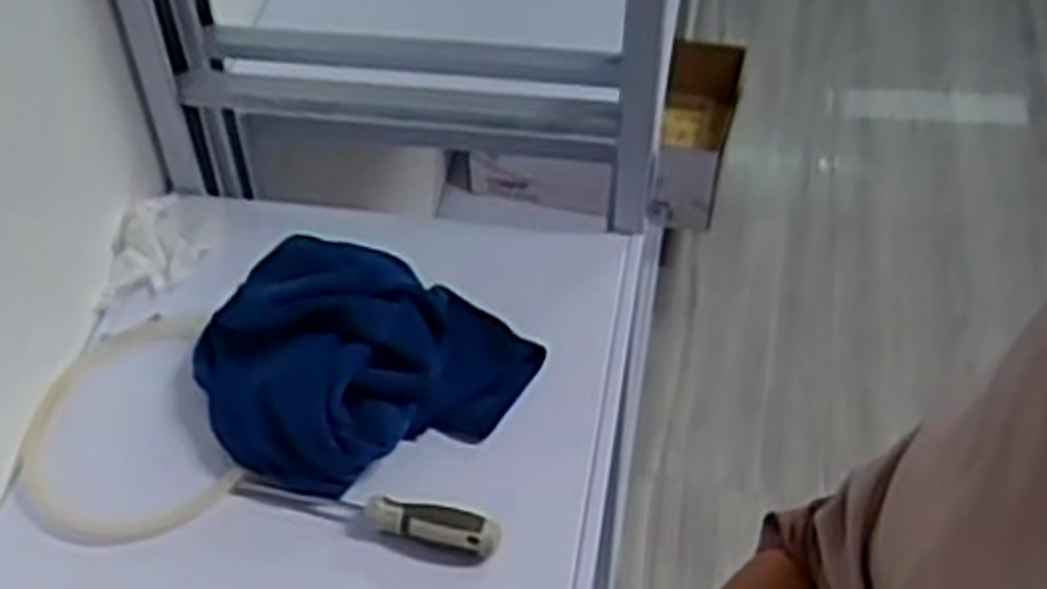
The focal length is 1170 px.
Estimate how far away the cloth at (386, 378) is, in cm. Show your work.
Edge pixels: (231, 294), (480, 442)
Physical span parallel to the image plane ~ 20.0 cm
Span in pixels = sqrt((480 - 231)**2 + (442 - 294)**2) = 290 px
Depth = focal length * physical span / span in pixels = 1170 * 20.0 / 290 = 80.7 cm
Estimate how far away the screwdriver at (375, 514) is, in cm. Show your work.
Edge pixels: (243, 477), (497, 545)
Physical span parallel to the image plane ~ 17.2 cm
Span in pixels = sqrt((497 - 243)**2 + (545 - 477)**2) = 263 px
Depth = focal length * physical span / span in pixels = 1170 * 17.2 / 263 = 76.5 cm
